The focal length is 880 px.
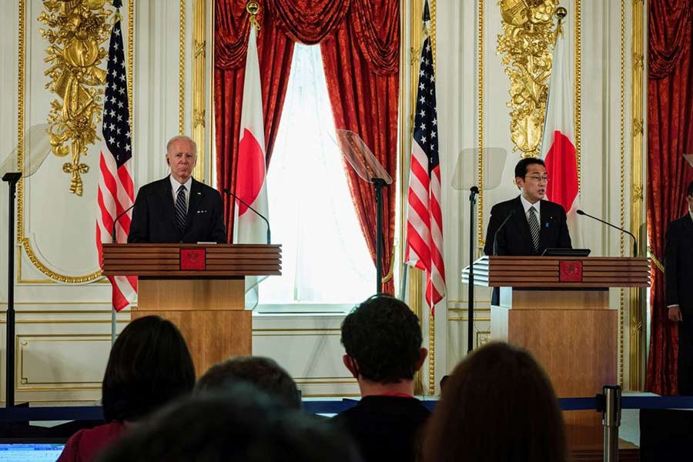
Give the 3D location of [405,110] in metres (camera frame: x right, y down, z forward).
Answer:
(0.50, -1.02, 7.39)

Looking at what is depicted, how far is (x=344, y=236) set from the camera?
748 centimetres

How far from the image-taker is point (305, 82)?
7.44m

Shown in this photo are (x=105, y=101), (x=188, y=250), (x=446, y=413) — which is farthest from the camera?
(x=105, y=101)

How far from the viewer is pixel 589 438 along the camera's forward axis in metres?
4.98

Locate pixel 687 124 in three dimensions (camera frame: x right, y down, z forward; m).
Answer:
(3.01, -0.94, 7.71)

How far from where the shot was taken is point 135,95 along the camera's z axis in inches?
278

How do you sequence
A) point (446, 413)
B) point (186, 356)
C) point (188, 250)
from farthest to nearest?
point (188, 250), point (186, 356), point (446, 413)

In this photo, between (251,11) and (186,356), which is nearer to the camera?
(186,356)

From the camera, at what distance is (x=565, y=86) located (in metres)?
7.11

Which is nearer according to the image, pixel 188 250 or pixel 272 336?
pixel 188 250

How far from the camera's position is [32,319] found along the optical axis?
690 centimetres

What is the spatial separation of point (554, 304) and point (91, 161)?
3.86m

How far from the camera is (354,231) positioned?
7.46 metres

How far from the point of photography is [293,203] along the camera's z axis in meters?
7.41

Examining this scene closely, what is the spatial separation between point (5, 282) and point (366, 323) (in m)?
5.40

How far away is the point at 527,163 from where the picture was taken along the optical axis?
5926 mm

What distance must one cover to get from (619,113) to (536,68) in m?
0.85

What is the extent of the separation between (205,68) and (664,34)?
403cm

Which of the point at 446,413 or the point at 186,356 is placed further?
the point at 186,356

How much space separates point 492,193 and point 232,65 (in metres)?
2.44

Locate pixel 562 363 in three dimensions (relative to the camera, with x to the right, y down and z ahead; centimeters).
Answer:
(126, 77, 510)

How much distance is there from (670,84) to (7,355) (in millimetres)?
5866
